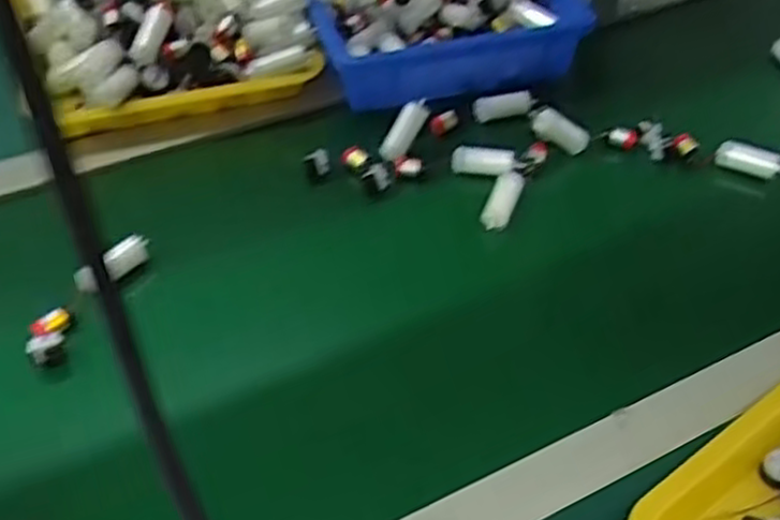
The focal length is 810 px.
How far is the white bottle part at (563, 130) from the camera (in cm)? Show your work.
Edge pixels: (530, 113), (587, 147)
True size ~ 5.7 cm
Apparent size = sqrt((587 - 530)**2 + (147 - 113)**2) = 66 px
Distance = focal length * true size / apparent size = 810 * 5.7 / 66 = 70.0 cm
